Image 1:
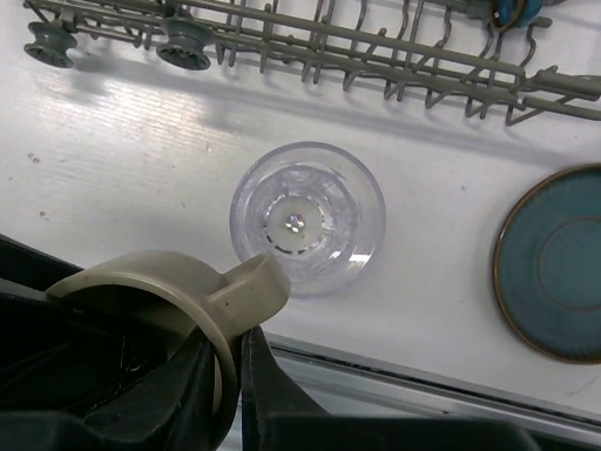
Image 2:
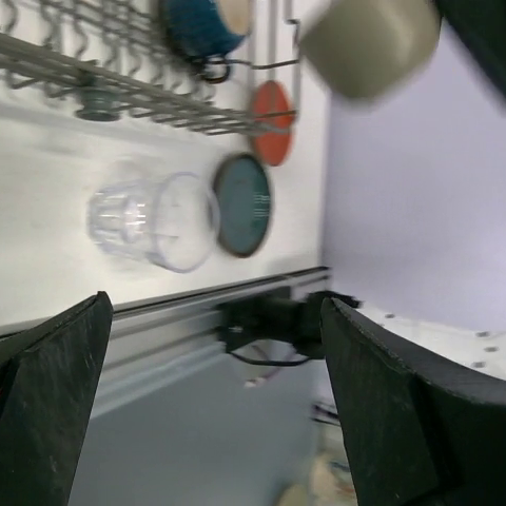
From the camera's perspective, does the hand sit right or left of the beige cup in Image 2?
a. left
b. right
a. left
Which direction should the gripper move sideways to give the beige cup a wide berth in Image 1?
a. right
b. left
a. right
